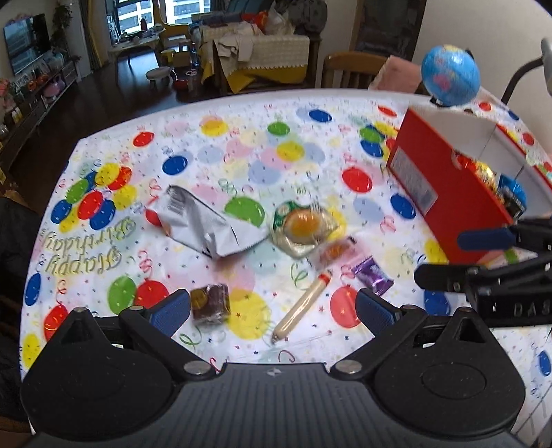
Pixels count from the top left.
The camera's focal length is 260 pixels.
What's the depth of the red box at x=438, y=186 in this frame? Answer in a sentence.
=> Relative to the camera, the red box at x=438, y=186 sits at a depth of 274 mm.
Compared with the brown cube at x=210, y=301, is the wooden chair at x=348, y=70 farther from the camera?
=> Yes.
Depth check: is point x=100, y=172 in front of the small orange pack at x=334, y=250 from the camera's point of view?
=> No.
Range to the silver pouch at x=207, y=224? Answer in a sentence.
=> The distance between the camera and the silver pouch at x=207, y=224 comes out to 252 mm.
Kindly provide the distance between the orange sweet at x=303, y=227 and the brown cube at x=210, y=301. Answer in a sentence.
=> From the orange sweet at x=303, y=227 to the brown cube at x=210, y=301 it is 116 mm.
